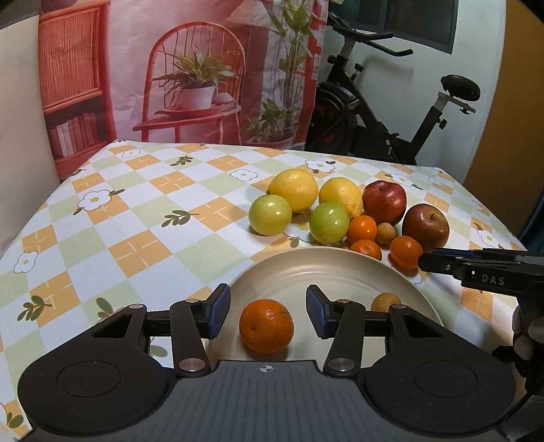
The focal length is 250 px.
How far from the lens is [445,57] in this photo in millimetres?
887

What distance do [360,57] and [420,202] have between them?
138.3cm

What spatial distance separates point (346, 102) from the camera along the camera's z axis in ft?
3.915

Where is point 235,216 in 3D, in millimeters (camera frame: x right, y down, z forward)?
(-38, -17, 312)

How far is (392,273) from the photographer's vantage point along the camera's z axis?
0.223 m

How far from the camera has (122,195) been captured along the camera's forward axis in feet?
1.059

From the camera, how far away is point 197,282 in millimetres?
227

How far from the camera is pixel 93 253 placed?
0.233 meters

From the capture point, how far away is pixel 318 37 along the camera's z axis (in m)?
1.000

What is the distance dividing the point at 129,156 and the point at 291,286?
402 millimetres

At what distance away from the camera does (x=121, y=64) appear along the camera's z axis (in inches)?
20.87

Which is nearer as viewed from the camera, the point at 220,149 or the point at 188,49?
the point at 220,149

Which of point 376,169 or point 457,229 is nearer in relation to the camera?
point 457,229

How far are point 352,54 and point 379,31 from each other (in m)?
0.266

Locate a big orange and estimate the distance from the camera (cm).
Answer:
[266,325], 15.8 cm

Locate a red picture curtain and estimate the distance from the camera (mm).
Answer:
(190, 68), 703 mm

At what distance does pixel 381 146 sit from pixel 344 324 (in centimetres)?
130.0

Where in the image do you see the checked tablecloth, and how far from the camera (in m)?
(135, 220), 0.285 m

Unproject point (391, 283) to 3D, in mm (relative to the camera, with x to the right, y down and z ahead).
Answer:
(121, 52, 223)

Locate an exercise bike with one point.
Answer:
(361, 107)

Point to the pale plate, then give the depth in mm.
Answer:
(306,268), 237 mm

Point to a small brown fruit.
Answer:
(385, 301)

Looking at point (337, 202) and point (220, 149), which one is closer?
point (337, 202)
